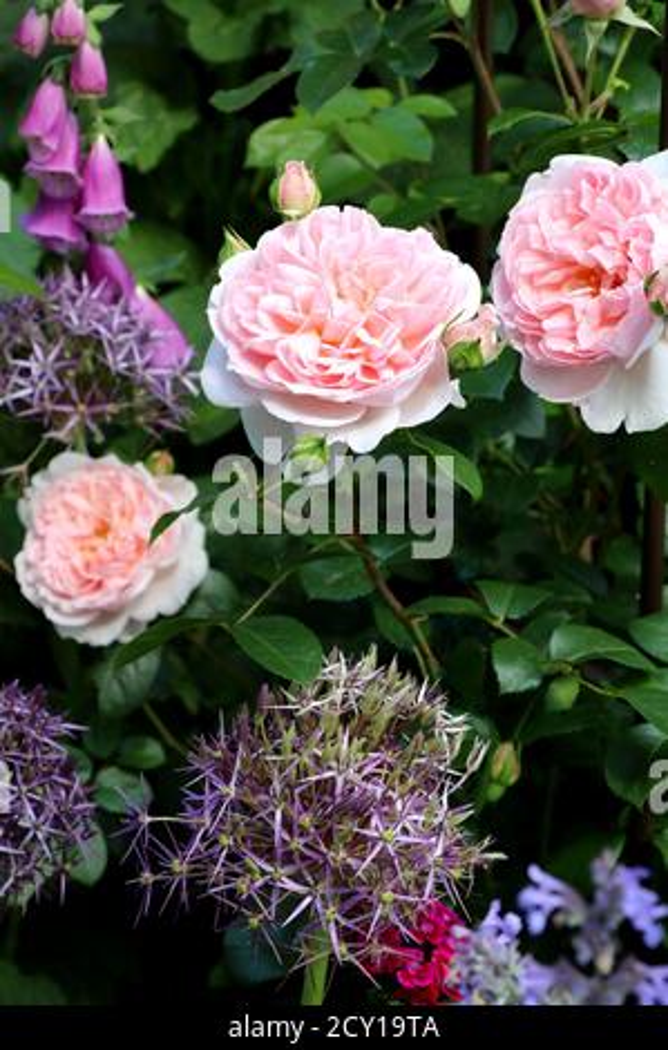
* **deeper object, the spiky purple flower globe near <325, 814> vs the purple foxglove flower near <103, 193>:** purple foxglove flower
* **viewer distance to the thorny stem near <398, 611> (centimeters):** 121
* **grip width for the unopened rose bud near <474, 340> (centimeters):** 2
